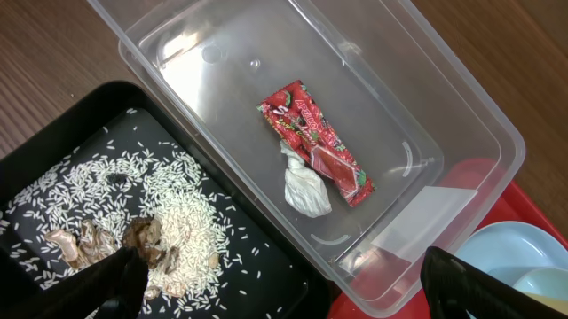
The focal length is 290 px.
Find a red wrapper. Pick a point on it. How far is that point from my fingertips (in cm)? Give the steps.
Where the fingertips would meet: pixel (282, 261), depth ≈ 9.5 cm
Red wrapper: pixel (316, 141), depth ≈ 28.0 cm
Forward = object depth - fingertip depth = 28.0 - 9.5 = 18.5 cm
Right of the fingertips ≈ 3.1 cm
Down from the fingertips ≈ -5.2 cm
Distance = √(forward² + right² + down²) = √(18.5² + 3.1² + (-5.2)²) = 19.5 cm
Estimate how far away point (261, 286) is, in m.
0.27
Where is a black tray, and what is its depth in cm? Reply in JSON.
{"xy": [265, 265], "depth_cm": 27.7}
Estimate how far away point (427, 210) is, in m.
0.26
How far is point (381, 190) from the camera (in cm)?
30.7
